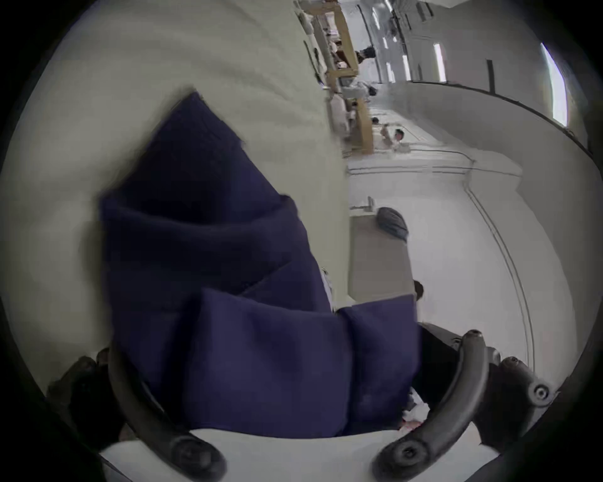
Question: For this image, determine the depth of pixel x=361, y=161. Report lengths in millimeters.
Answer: 3512 millimeters.

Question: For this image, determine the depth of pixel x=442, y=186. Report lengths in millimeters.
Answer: 3280 millimeters.

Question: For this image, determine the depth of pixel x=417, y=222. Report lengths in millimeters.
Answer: 2837 millimeters.

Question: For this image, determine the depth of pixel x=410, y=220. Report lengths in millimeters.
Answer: 2920 millimeters.

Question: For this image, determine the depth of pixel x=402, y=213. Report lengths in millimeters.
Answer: 3073 millimeters.

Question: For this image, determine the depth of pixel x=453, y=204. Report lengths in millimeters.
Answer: 2931 millimeters.

